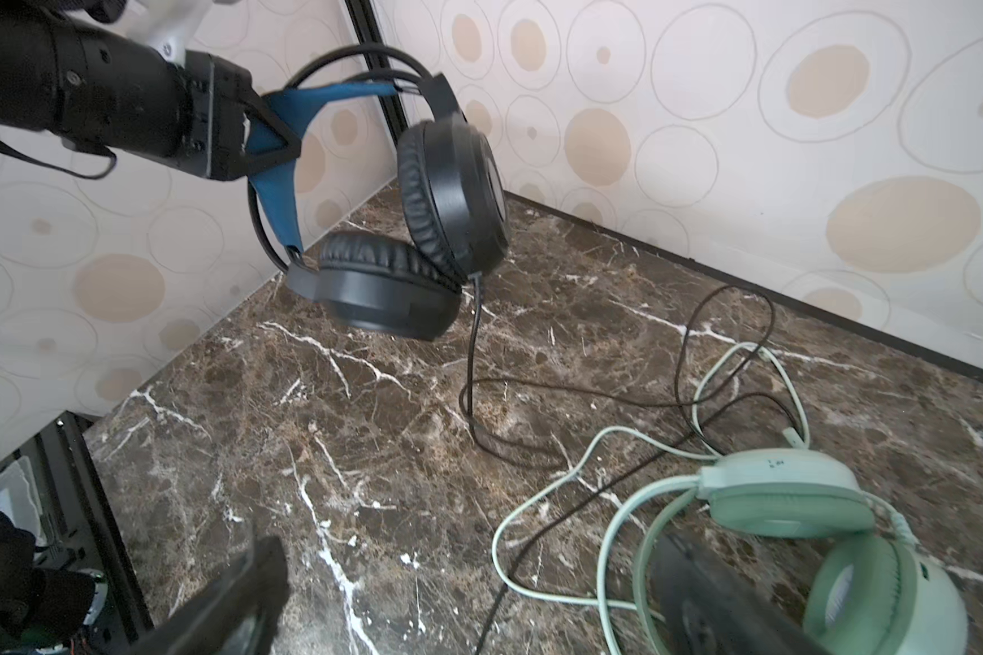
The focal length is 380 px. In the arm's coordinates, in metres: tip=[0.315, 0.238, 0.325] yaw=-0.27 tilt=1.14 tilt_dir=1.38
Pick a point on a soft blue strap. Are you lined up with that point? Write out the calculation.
Soft blue strap: pixel (278, 196)
Going straight down, the gripper lands at: (535, 622)
Gap right in the picture ≈ -0.159 m
Gap up in the picture ≈ 0.250 m
Picture right, in the arm's axes = (cos(yaw), sin(yaw)) = (cos(-0.27), sin(-0.27)) = (0.964, -0.267)
Picture up, in the arm's axes = (-sin(yaw), cos(yaw)) = (0.267, 0.964)
Move = gap right · picture right + gap up · picture up = -0.159 · (0.964, -0.267) + 0.250 · (0.267, 0.964) = (-0.087, 0.283) m
Goal = tip + move = (0.315, 0.238) + (-0.087, 0.283) = (0.228, 0.521) m
Distance to move = √((-0.087)² + 0.283²) = 0.296 m
Lined up (within 0.02 m)? 0.296 ≥ 0.02, so no
